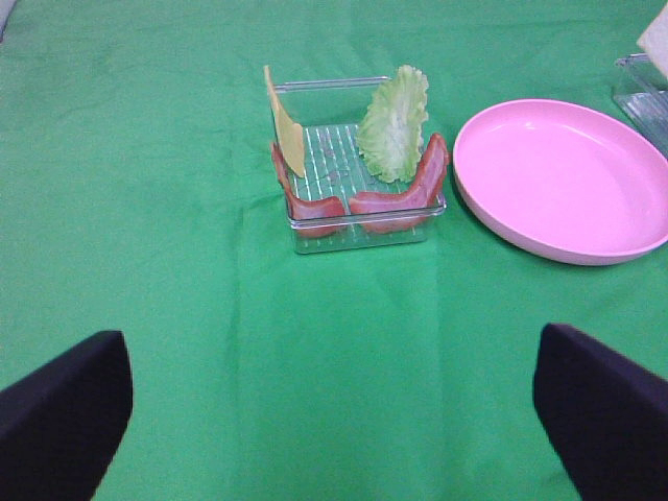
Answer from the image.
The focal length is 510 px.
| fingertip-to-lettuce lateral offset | right 6.0cm |
